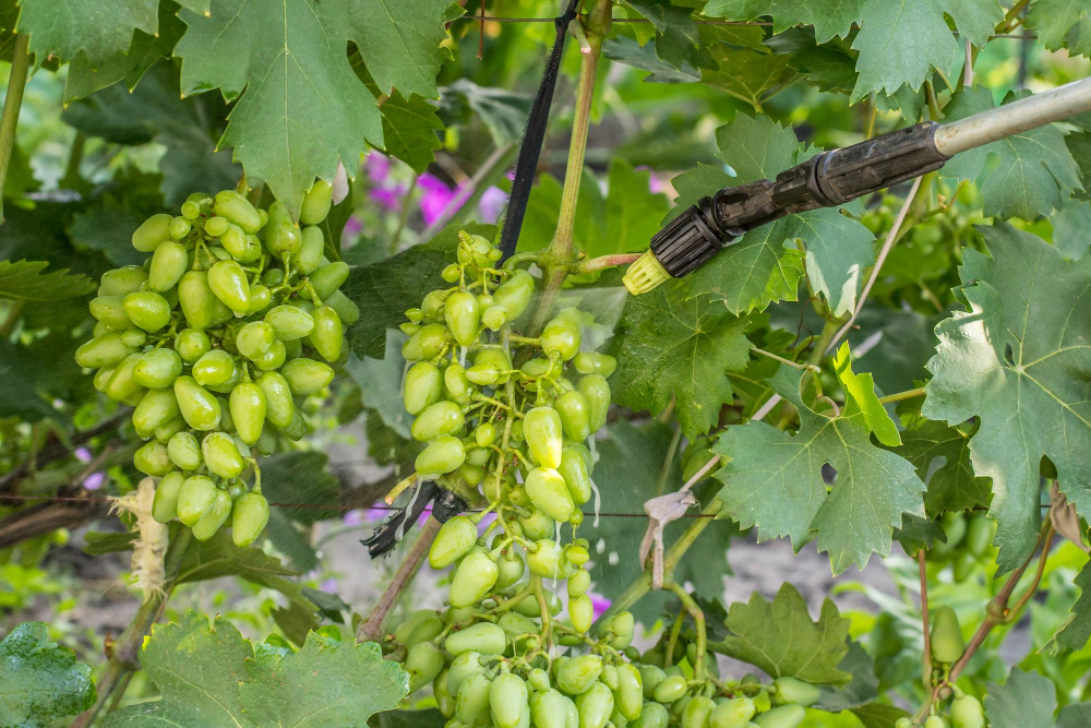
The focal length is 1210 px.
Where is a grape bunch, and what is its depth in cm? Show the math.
Position in the image: (219, 347)
Opposite edges: (183, 521), (249, 203)
Size in the image = √((249 - 183)² + (521 - 203)²) = 325 px
True size ≈ 18.3 cm
Depth = focal length × true size / size in the image = 1210 × 18.3 / 325 = 68.1 cm
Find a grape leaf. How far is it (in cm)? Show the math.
Position in the image: (800, 486)
Opposite edges: (719, 440), (922, 514)
Size in the image = √((922 - 719)² + (514 - 440)²) = 216 px
True size ≈ 13.3 cm
Depth = focal length × true size / size in the image = 1210 × 13.3 / 216 = 74.5 cm
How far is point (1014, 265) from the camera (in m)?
0.802
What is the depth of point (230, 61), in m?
0.677
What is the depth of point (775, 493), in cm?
74.7
